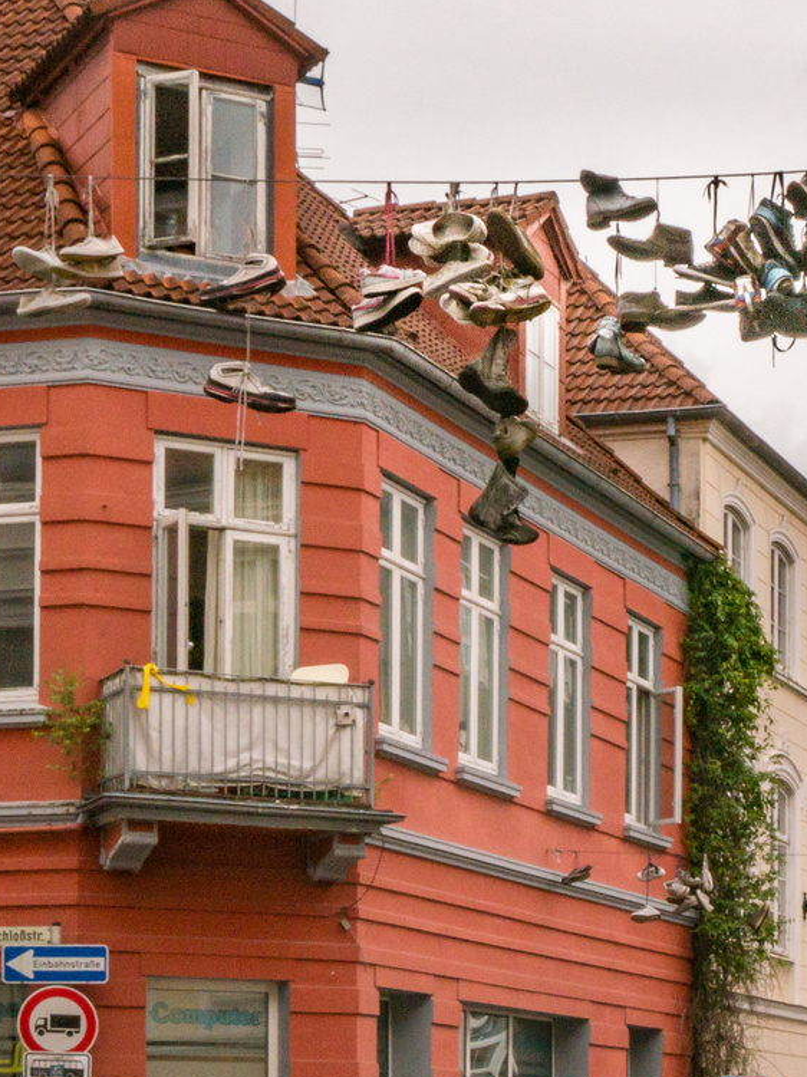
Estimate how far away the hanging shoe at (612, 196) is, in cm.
1181.2
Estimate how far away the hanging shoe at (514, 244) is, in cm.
1175.8
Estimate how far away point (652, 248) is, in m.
11.37
